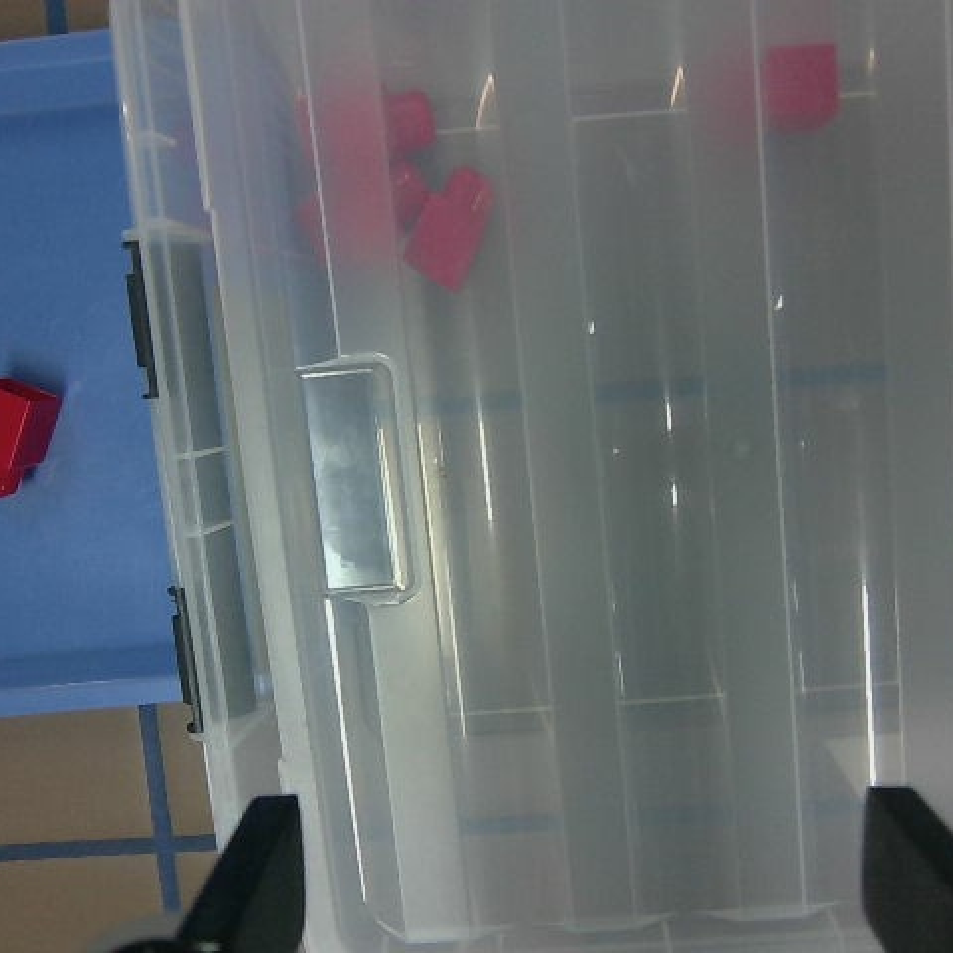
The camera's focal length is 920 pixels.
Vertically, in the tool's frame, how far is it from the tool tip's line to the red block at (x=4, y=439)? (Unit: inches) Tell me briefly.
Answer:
Move 1.7 inches up.
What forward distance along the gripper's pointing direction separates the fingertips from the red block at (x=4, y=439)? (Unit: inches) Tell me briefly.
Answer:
It's 12.1 inches.
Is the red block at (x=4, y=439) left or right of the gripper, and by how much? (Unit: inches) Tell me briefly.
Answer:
Estimate: 10.5 inches left.
